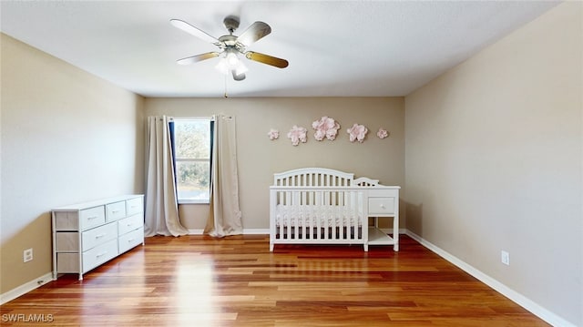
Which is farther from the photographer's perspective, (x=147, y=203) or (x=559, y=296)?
(x=147, y=203)

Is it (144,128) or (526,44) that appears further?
(144,128)

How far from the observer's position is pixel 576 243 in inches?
65.2

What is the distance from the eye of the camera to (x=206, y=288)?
232 cm

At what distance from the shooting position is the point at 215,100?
13.6 ft

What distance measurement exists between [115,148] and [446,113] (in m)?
4.34

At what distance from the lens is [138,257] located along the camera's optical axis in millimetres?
3098

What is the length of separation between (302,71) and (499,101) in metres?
1.94

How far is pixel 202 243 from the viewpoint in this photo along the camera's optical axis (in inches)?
143

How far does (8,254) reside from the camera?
2127 millimetres

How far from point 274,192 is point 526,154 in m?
2.54

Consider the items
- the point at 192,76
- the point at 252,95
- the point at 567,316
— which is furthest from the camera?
the point at 252,95

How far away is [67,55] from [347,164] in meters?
3.71

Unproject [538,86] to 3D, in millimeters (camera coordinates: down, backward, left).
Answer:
(-582, -1896, -1857)

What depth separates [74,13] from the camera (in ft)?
5.91

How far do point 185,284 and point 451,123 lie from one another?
10.9 ft

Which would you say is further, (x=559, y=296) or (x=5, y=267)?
(x=5, y=267)

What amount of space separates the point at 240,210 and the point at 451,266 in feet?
9.65

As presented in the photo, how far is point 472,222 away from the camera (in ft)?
8.49

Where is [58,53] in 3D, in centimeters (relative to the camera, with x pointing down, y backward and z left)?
(-108, -247, 227)

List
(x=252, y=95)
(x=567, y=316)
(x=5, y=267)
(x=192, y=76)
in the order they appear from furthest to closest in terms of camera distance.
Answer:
(x=252, y=95)
(x=192, y=76)
(x=5, y=267)
(x=567, y=316)

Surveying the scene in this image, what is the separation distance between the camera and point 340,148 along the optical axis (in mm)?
4148

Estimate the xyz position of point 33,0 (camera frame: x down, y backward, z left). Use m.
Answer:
(-1.07, -1.66, 1.70)
